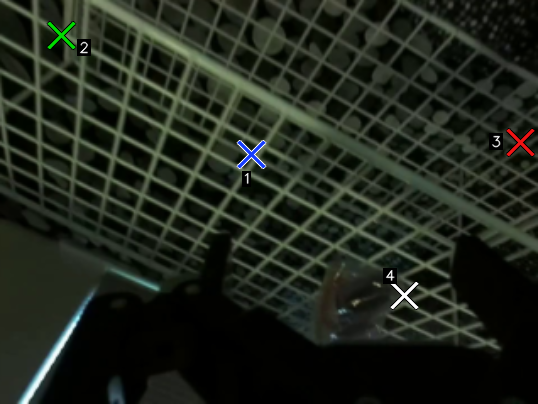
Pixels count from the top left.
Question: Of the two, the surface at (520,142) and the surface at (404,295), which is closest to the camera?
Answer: The surface at (520,142).

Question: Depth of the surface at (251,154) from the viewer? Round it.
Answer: 9 inches.

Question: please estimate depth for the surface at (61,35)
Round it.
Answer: 8 inches.

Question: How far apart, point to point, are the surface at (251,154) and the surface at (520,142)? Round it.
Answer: 5 inches.

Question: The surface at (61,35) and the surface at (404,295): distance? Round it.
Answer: 11 inches.

